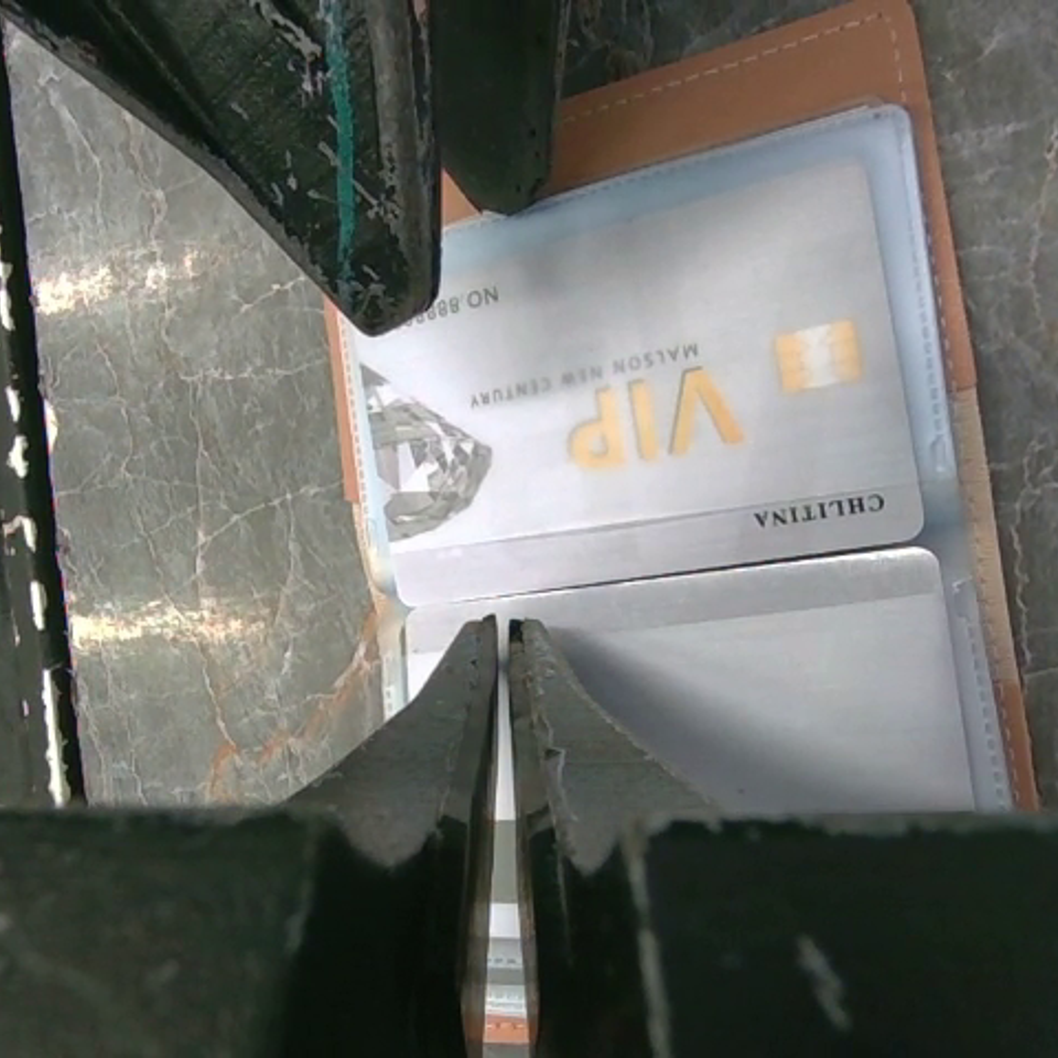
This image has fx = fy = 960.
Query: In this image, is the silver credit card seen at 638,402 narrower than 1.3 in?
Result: Nope
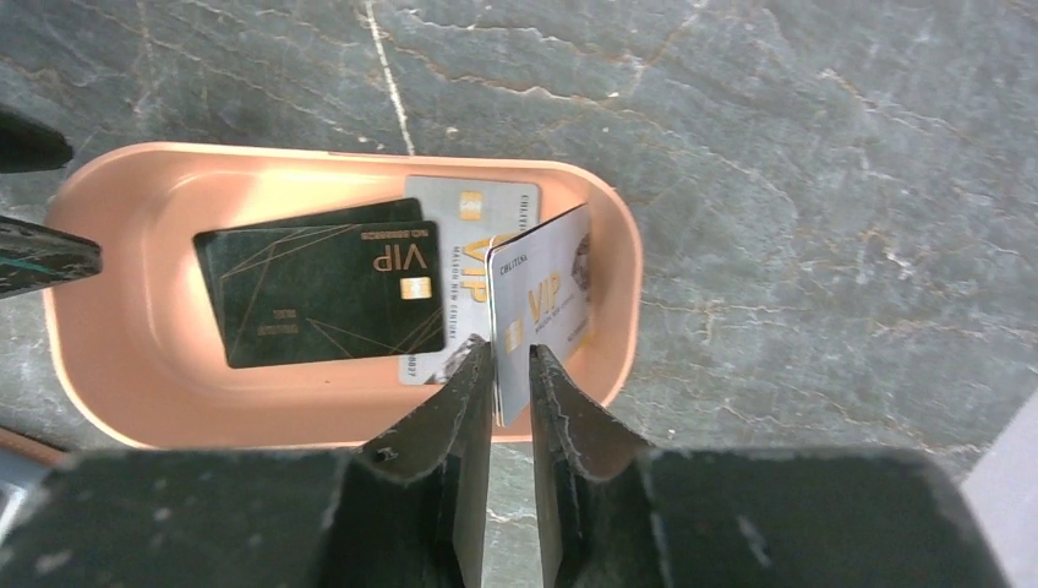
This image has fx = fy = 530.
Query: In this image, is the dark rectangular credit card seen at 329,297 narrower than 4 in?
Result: Yep
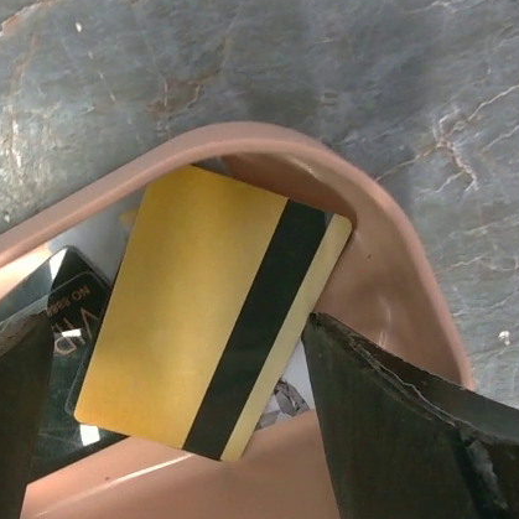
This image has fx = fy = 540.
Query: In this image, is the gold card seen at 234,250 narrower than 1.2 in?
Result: Nope
